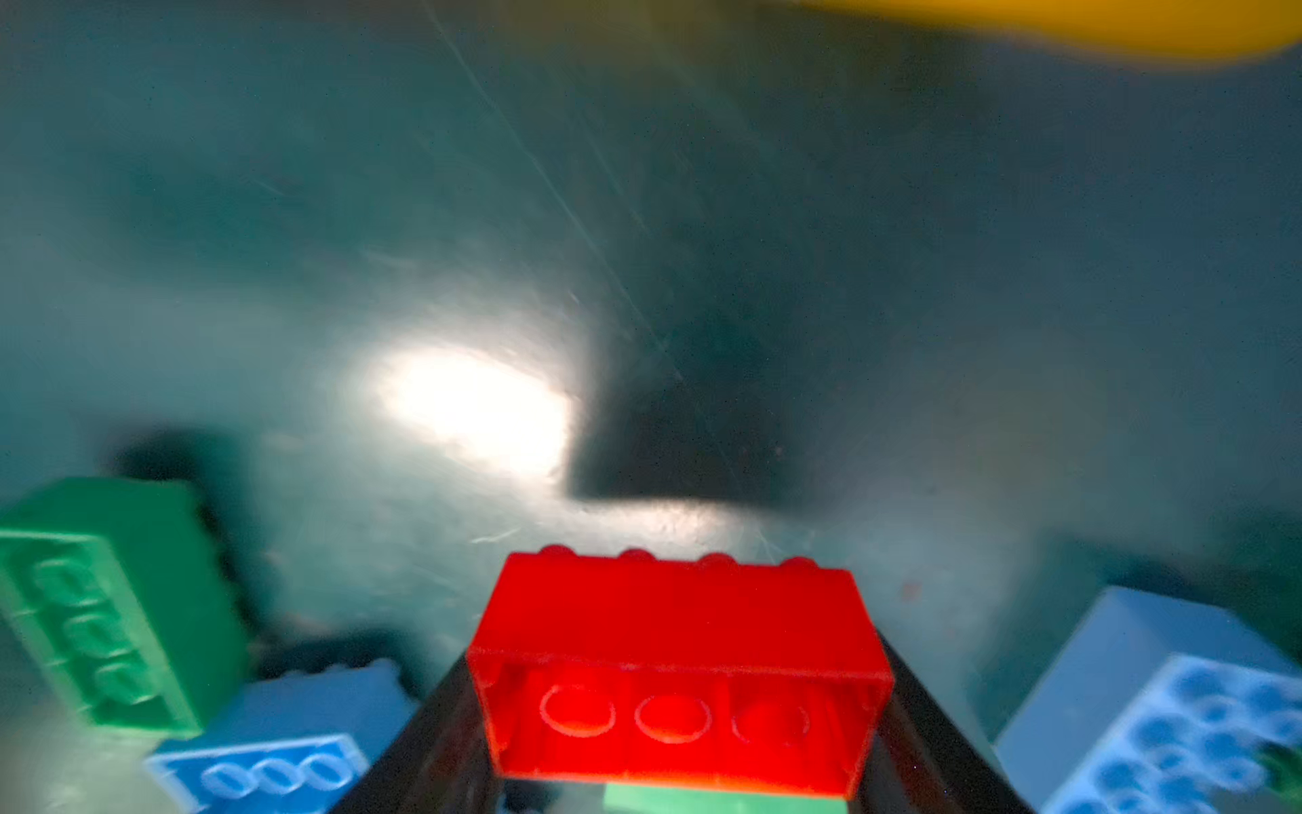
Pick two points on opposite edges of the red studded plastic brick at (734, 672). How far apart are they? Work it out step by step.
Physical span ≈ 5.8 cm
Endpoints: (467, 655), (892, 683)
Span in pixels = √((892 - 467)² + (683 - 655)²) = 426 px
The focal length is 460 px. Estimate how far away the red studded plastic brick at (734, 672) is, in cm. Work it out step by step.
Distance from the camera = focal length · physical span / span in pixels = 460 · 5.8 / 426 = 6.3 cm
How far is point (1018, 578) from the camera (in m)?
0.117
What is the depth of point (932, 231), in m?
0.088
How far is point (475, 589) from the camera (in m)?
0.127
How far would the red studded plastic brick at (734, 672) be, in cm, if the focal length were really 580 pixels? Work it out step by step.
Distance from the camera = focal length · physical span / span in pixels = 580 · 5.8 / 426 = 7.9 cm
